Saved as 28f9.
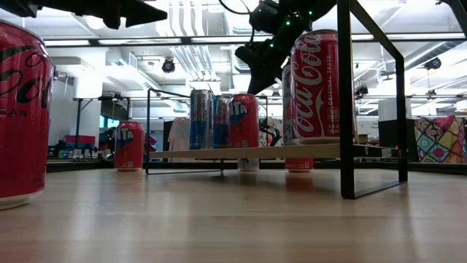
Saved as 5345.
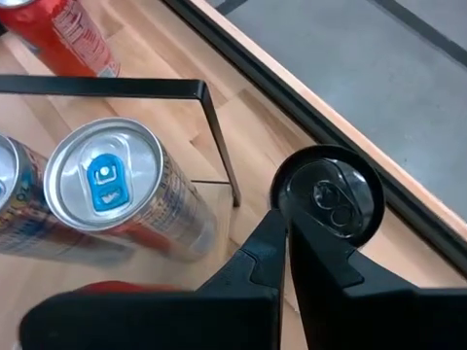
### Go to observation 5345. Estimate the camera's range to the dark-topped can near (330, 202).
5.7 in.

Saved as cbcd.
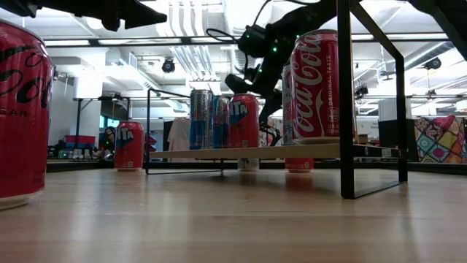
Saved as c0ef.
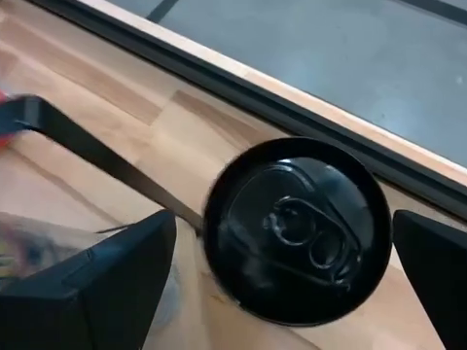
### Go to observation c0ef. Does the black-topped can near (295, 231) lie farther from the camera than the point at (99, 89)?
No.

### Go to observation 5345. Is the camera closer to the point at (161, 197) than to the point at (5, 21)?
Yes.

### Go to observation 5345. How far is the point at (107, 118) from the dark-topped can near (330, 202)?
4.3 in.

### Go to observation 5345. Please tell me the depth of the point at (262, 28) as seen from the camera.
55.6 in.

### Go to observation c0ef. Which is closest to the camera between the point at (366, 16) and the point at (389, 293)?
The point at (389, 293).

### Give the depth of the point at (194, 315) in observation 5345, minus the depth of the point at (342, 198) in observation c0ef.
-2.1 in.

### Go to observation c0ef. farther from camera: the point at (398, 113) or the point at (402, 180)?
The point at (398, 113).

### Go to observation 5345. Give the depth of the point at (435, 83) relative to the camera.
47.2 in.

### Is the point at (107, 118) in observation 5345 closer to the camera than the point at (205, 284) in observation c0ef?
Yes.

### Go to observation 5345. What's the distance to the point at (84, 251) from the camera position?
8.1 in.

